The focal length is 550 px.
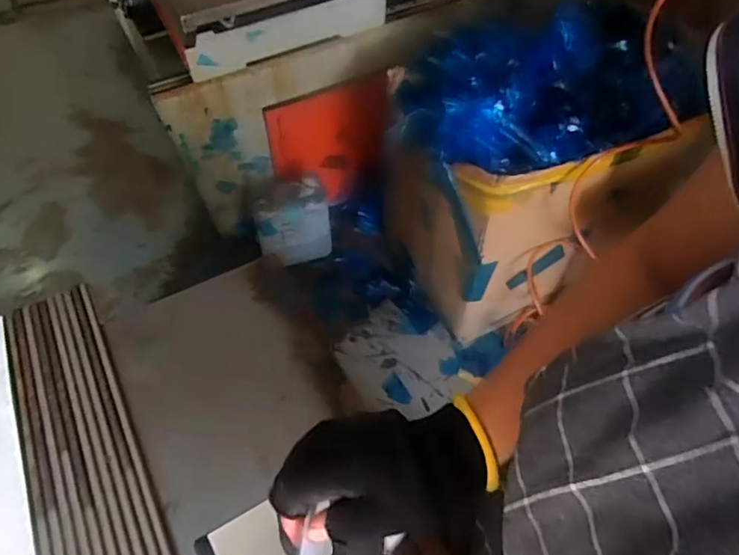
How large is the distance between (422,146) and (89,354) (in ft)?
2.56

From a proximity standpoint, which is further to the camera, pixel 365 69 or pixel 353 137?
pixel 353 137

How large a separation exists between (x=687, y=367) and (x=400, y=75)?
1.03 meters

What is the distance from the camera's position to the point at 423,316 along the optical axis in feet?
4.87

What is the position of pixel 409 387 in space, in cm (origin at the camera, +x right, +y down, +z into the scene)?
(9.9, 27.3, 136.4)

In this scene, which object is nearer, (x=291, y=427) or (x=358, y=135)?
(x=291, y=427)

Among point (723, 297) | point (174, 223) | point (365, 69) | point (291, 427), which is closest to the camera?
point (723, 297)

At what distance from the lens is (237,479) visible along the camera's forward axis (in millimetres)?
480

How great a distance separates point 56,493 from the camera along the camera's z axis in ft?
1.53

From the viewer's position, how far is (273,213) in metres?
1.38

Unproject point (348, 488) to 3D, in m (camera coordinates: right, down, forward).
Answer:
(-0.013, 0.131, 0.339)

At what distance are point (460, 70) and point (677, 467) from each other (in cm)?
100.9

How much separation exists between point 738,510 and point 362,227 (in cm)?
149.7

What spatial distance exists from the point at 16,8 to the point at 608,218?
7.363 ft

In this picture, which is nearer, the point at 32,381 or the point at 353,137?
the point at 32,381

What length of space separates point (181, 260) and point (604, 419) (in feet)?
5.12

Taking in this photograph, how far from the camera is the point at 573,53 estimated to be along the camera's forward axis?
1056 millimetres

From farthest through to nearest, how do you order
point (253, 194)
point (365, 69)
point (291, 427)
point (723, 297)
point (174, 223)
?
point (174, 223) > point (253, 194) > point (365, 69) > point (291, 427) > point (723, 297)

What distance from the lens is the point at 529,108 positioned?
1074mm

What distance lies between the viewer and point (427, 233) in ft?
4.32

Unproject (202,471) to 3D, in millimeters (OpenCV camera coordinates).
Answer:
(-151, 175, 485)

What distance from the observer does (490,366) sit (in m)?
1.42

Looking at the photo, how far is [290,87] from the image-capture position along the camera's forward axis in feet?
4.14
